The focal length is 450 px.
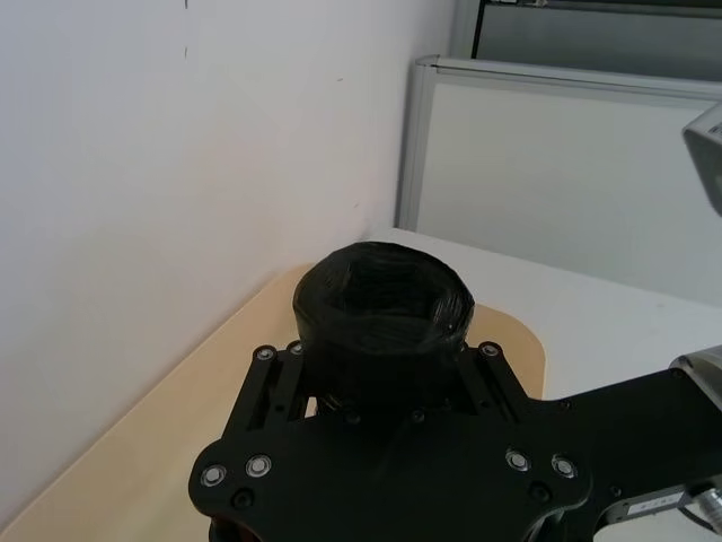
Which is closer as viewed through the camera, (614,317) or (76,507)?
(76,507)

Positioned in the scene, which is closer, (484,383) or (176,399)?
(484,383)

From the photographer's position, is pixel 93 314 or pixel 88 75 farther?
pixel 93 314

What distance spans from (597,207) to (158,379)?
1.987ft

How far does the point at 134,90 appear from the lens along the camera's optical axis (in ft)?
0.790

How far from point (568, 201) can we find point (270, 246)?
0.459m

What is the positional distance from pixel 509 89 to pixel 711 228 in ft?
1.092

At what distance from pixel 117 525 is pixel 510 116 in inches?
24.67

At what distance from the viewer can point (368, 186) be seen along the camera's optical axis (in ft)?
2.005

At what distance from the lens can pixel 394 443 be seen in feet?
0.359

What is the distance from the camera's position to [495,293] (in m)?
0.569

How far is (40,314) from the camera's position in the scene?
8.99 inches

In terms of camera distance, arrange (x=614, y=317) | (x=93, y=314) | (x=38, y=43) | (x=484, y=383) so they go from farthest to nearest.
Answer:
(x=614, y=317), (x=93, y=314), (x=38, y=43), (x=484, y=383)

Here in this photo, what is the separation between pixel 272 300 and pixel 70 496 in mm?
214

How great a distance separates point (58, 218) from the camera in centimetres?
22.3

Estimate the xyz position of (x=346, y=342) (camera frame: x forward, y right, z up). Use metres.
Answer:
(0.120, -0.004, -0.019)

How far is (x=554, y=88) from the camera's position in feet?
1.896

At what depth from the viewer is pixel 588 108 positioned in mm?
576

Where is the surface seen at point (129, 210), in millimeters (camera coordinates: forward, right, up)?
(260, -136, 37)

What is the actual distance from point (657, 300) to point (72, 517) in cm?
62.9

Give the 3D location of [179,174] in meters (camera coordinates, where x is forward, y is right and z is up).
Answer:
(0.287, -0.117, 0.064)

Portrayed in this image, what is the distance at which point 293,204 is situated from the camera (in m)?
0.435

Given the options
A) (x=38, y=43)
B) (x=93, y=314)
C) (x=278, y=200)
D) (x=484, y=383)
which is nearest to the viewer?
(x=484, y=383)
